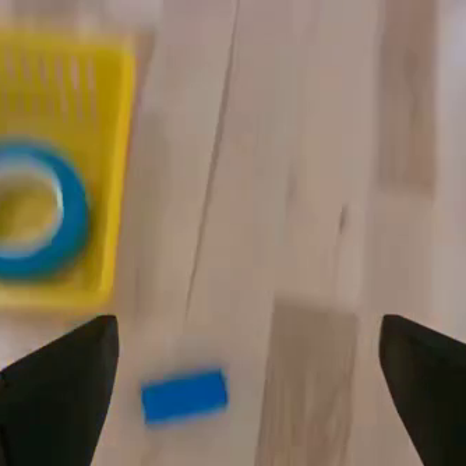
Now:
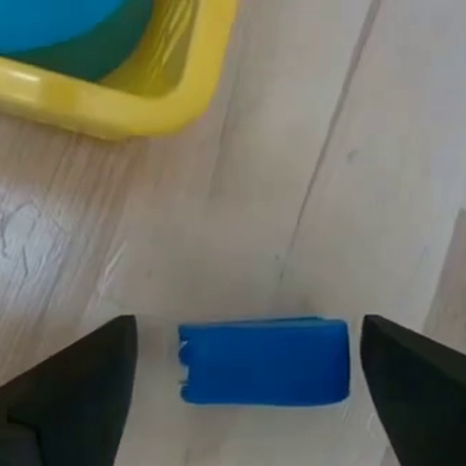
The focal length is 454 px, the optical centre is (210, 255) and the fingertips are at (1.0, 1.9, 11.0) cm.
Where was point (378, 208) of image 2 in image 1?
[228, 303]
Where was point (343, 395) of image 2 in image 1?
[225, 402]
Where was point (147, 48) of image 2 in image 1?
[87, 265]
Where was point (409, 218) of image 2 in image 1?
[246, 305]
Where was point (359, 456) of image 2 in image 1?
[241, 431]
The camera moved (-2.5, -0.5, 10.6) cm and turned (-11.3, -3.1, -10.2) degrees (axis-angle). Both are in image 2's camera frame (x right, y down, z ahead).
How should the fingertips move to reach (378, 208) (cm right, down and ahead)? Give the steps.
In image 1: (228, 303)
Lens distortion: small
Without the rotation = (228, 303) rotated by (11.3, 3.1, 10.2) degrees = (252, 218)
Parallax in x = 252 - 378 = -126 px
Pixels from centre = 252 - 210 = 42 px
Depth = (focal length * move right - pixels from centre * move ahead) / parallax = (454 * (-2.5) - 42 * 10.6) / (-126) = (-1135 - 445.2) / (-126) = -1580.2 / (-126) = 12.5 cm
Right of the camera = (x - centre x) * depth / focal length = (378 - 210) * 12.5 / 454 = 4.6 cm
Down from the camera = (y - centre y) * depth / focal length = (208 - 255) * 12.5 / 454 = -1.3 cm
From the fingertips = (right, down, depth) - fingertips = (4.6, -1.3, 12.5) - (1.0, 1.9, 11.0) = (3.6, -3.2, 1.5) cm
Is that point where the fingertips would close? no
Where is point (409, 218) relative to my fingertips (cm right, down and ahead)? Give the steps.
In image 1: (246, 305)
Lens distortion: small
Without the rotation = (246, 305) rotated by (11.3, 3.1, 10.2) degrees = (269, 223)
Parallax in x = 269 - 409 = -140 px
Pixels from centre = 269 - 210 = 59 px
Depth = (focal length * move right - pixels from centre * move ahead) / parallax = (454 * (-2.5) - 59 * 10.6) / (-140) = (-1135 - 625.4) / (-140) = -1760.4 / (-140) = 12.6 cm
Right of the camera = (x - centre x) * depth / focal length = (409 - 210) * 12.6 / 454 = 5.5 cm
Down from the camera = (y - centre y) * depth / focal length = (218 - 255) * 12.6 / 454 = -1.0 cm
From the fingertips = (right, down, depth) - fingertips = (5.5, -1.0, 12.6) - (1.0, 1.9, 11.0) = (4.5, -2.9, 1.6) cm
Is that point where the fingertips would close? no
